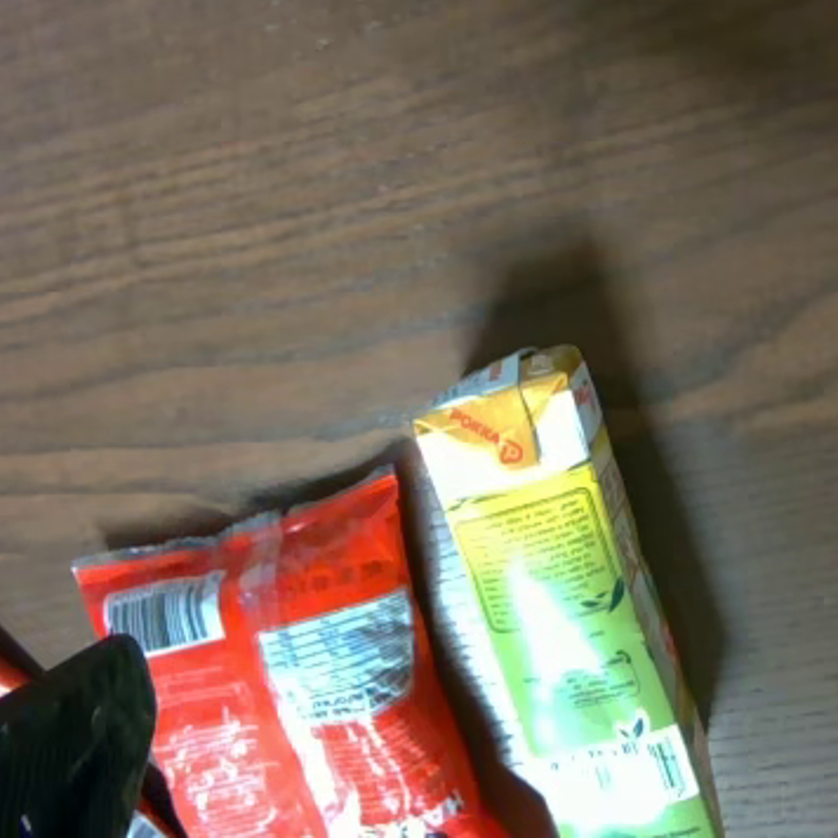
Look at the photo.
Q: Does reaching the bigger packet near (304, 745) mean moving the hand left or right?
A: That's left.
Q: How far in front of the tool tip does the bigger packet near (304, 745) sit along the gripper's pointing direction, ignoring sideways offset?
A: Estimated 85 mm.
Q: Hey, is the yellow-green juice carton near (514, 446) within 100 mm of your fingertips right now? Write 1 for yes and 0 for no.
A: 1
